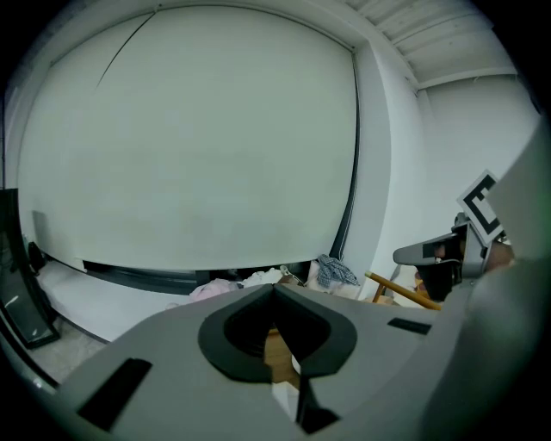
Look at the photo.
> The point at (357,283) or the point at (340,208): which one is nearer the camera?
The point at (357,283) sits closer.
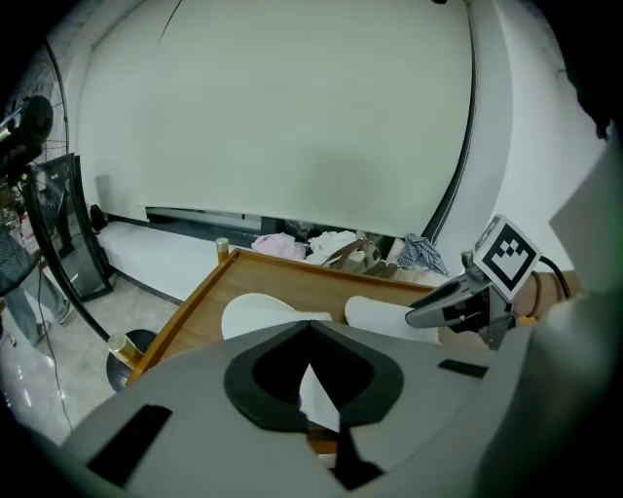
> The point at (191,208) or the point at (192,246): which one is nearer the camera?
The point at (191,208) sits closer.
